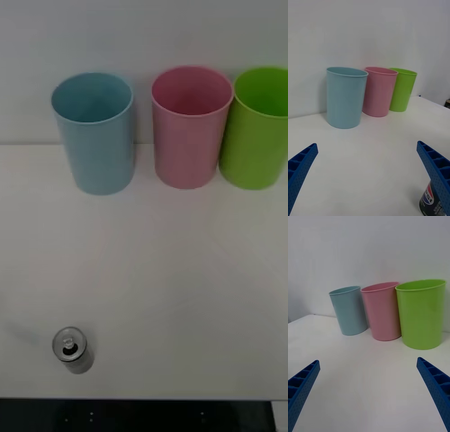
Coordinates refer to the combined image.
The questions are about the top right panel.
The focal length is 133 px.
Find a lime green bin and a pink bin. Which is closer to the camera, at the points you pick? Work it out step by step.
Lime green bin: pixel (402, 89), depth ≈ 70.3 cm
Pink bin: pixel (378, 91), depth ≈ 61.6 cm
Compare the depths: 61.6 < 70.3
Answer: pink bin
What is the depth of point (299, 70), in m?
0.510
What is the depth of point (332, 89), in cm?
48.3
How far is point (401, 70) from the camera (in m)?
0.808
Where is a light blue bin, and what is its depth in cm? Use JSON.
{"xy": [345, 97], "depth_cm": 48.5}
